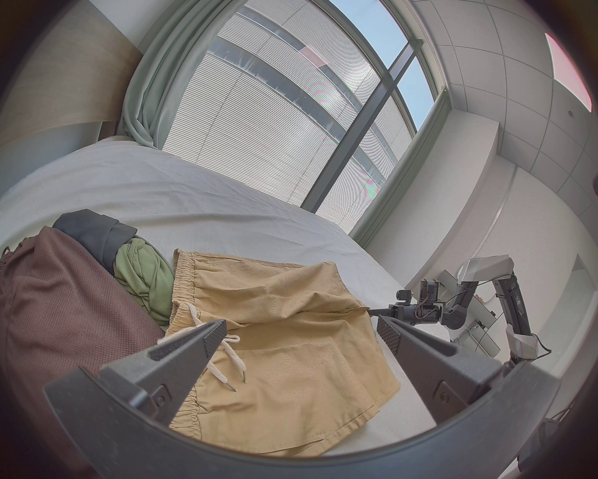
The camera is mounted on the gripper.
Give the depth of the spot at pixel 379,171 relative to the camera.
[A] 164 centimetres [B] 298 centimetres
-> [A] 164 centimetres
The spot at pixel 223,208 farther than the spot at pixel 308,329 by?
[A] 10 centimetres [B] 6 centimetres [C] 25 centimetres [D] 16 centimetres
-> [C] 25 centimetres
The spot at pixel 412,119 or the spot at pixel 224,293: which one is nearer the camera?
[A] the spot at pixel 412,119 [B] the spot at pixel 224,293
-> [B] the spot at pixel 224,293
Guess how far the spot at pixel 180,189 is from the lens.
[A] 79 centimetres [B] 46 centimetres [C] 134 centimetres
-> [B] 46 centimetres
